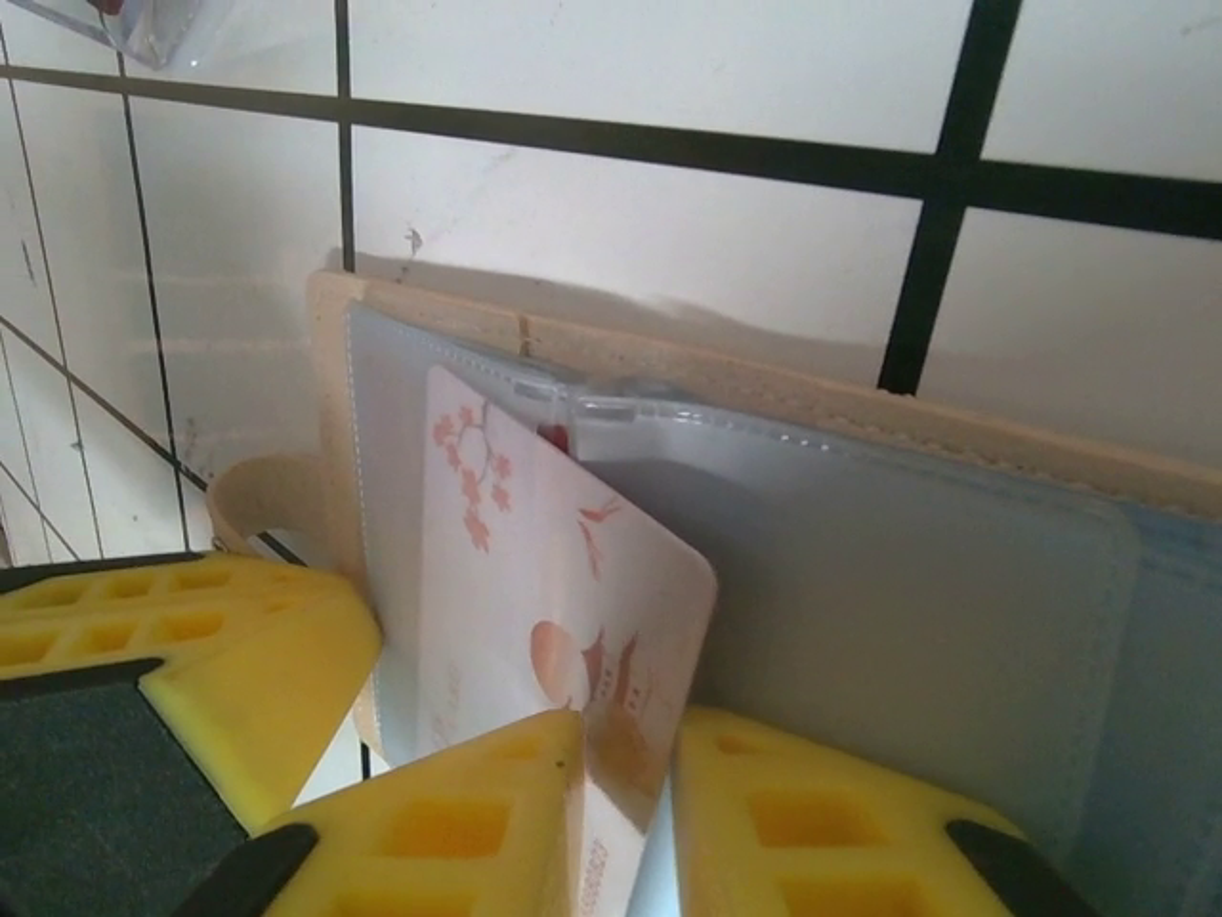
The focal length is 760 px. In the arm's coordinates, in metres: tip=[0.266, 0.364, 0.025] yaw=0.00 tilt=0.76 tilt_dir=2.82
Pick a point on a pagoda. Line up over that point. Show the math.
Pagoda: pixel (621, 723)
Going straight down, the gripper lands at: (627, 745)
Error right in the image ~ 0.002 m
Error up in the image ~ 0.005 m
Image right, in the arm's axes = (cos(yaw), sin(yaw)) = (cos(0.00), sin(0.00)) = (1.000, 0.000)
Image up, in the arm's axes = (-sin(yaw), cos(yaw)) = (0.000, 1.000)
Move = error right * image right + error up * image up = 0.002 * (1.000, 0.000) + 0.005 * (0.000, 1.000) = (0.002, 0.005) m
New position = tip + move = (0.266, 0.364) + (0.002, 0.005) = (0.268, 0.369) m
Length of the move = sqrt(0.002**2 + 0.005**2) = 0.005 m
Already lined up (within 0.02 m)? 0.005 < 0.02, so yes
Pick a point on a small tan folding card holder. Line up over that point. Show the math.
Small tan folding card holder: pixel (802, 411)
Going straight down, the gripper lands at: (627, 745)
Error right in the image ~ 0.018 m
Error up in the image ~ 0.042 m
Image right, in the arm's axes = (cos(yaw), sin(yaw)) = (cos(0.00), sin(0.00)) = (1.000, 0.000)
Image up, in the arm's axes = (-sin(yaw), cos(yaw)) = (0.000, 1.000)
Move = error right * image right + error up * image up = 0.018 * (1.000, 0.000) + 0.042 * (0.000, 1.000) = (0.018, 0.042) m
New position = tip + move = (0.266, 0.364) + (0.018, 0.042) = (0.284, 0.406) m
Length of the move = sqrt(0.018**2 + 0.042**2) = 0.046 m
Already lined up (within 0.02 m)? 0.046 >= 0.02, so no
